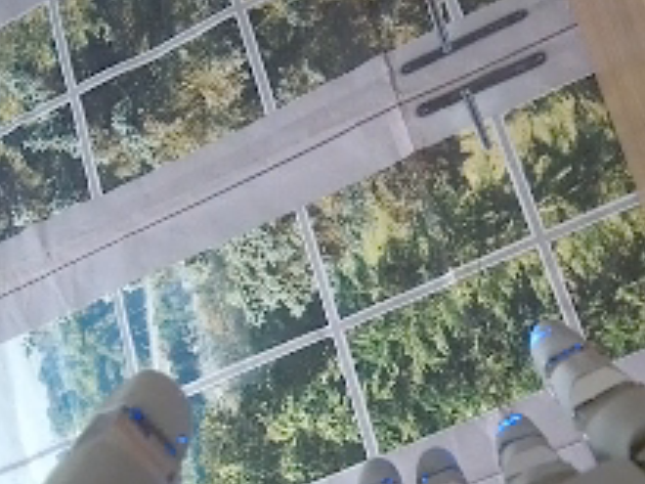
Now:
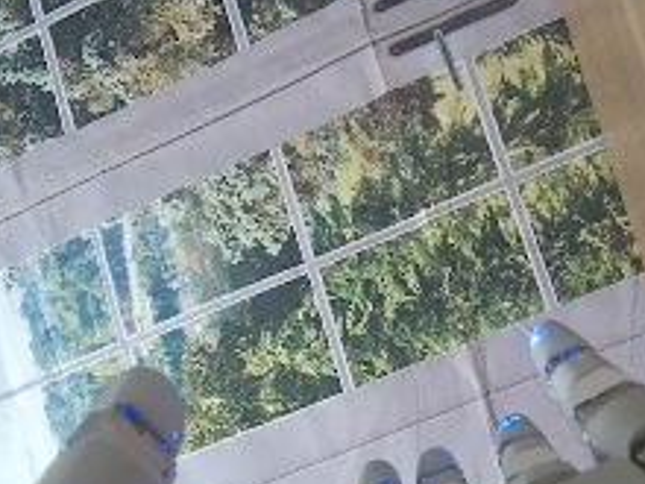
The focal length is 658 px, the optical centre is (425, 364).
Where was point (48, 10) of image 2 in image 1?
[79, 80]
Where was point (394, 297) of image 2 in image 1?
[422, 359]
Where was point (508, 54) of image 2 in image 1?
[538, 112]
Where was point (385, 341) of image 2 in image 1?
[412, 406]
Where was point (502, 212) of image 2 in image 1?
[534, 271]
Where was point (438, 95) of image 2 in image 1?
[466, 154]
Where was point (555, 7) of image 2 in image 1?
[585, 64]
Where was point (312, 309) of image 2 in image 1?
[336, 372]
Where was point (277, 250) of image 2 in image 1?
[301, 312]
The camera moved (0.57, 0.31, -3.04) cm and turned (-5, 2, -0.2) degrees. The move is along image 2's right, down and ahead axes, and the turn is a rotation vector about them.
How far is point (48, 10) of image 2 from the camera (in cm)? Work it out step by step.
In image 1: (79, 80)
Lens distortion: small, but non-square pixels can throw off triangulation
Depth by eye ~ 68.8 cm
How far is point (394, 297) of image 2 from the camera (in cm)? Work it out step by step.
In image 1: (422, 359)
Lens distortion: small
Without the rotation = (422, 359) rotated by (5, -2, 0.2) degrees = (399, 301)
Disparity in x = 399 - 394 = 5 px, too small to triangulate
Depth by eye ~ 60.6 cm
